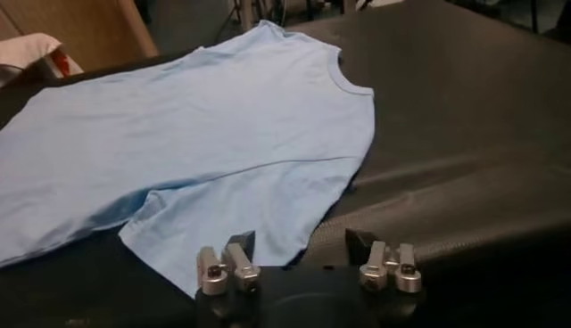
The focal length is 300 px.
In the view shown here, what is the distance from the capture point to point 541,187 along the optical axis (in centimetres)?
22.7

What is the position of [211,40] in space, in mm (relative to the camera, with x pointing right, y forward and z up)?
(-794, 3038, 1338)

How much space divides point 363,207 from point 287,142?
11.4 centimetres

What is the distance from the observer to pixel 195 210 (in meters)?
0.265

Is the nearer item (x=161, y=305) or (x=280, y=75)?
(x=161, y=305)

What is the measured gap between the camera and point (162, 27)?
143.81 inches

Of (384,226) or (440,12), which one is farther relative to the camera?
(440,12)

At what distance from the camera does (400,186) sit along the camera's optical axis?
252 millimetres

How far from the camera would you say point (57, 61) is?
1123mm

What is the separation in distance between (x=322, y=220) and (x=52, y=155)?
0.370 metres

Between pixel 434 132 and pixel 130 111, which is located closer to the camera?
pixel 434 132

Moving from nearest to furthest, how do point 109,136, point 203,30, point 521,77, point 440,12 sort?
point 521,77
point 109,136
point 440,12
point 203,30

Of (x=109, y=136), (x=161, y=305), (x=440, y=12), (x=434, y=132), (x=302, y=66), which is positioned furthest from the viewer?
(x=440, y=12)

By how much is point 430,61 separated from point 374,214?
26.7 centimetres

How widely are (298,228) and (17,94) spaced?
651mm

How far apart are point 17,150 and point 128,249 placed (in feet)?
0.988

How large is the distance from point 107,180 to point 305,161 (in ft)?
0.729

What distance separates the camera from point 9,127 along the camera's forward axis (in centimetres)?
46.3

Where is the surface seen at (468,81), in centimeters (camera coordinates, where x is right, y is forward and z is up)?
(21.5, 34.4, 10.4)

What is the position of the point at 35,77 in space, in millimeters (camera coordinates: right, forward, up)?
(-934, 1076, 338)

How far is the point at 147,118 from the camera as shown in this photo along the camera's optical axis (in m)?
0.406

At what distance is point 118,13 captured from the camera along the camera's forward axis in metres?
1.714

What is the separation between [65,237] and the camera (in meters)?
0.265
